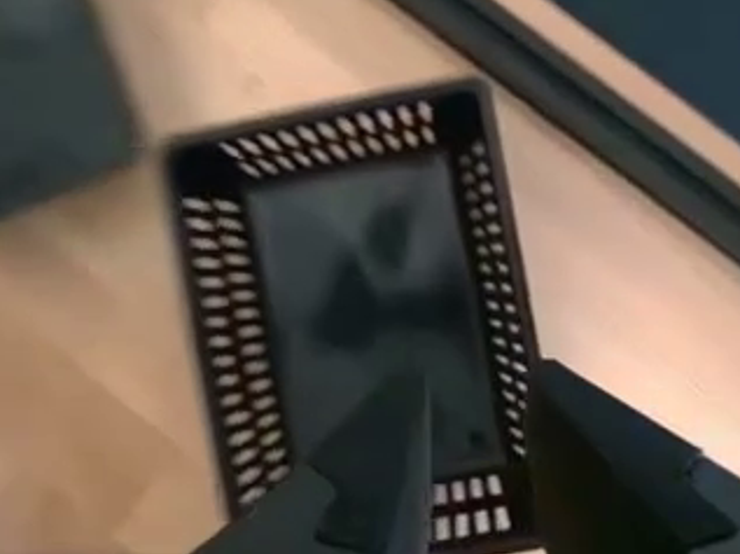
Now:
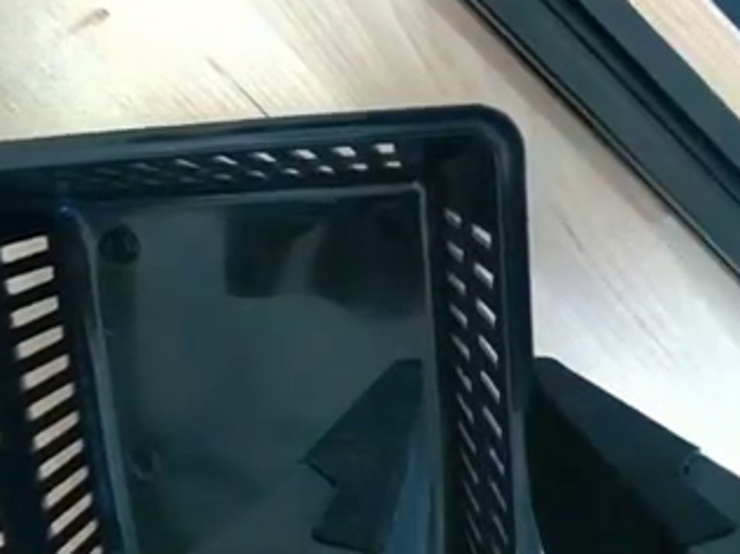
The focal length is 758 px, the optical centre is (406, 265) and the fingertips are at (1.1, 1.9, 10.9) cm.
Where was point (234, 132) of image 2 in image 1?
[328, 103]
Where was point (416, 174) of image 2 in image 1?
[440, 138]
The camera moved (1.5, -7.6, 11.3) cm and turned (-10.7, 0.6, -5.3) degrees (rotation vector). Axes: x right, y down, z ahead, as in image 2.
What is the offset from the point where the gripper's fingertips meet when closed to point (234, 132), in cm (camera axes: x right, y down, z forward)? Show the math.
Same point in image 1: (328, 103)
Lens distortion: small
Corrected for the turn = (328, 103) rotated by (10.7, -0.6, 5.3) degrees = (338, -61)
Disparity in y = -61 - 132 = -193 px
Pixels from centre = -61 - 265 = -326 px
Depth = (focal length * move down - pixels from centre * move ahead) / disparity = (758 * (-7.6) - (-326) * 11.3) / (-193) = (-5760.8 - (-3683.8)) / (-193) = -2077 / (-193) = 10.8 cm
Right of the camera = (x - centre x) * depth / focal length = (234 - 406) * 10.8 / 758 = -2.5 cm
Down from the camera = (y - centre y) * depth / focal length = (132 - 265) * 10.8 / 758 = -1.9 cm
Offset = (right, down, depth) - fingertips = (-2.5, -1.9, 10.8) - (1.1, 1.9, 10.9) = (-3.6, -3.8, -0.1) cm
Is that point where the fingertips would close? no
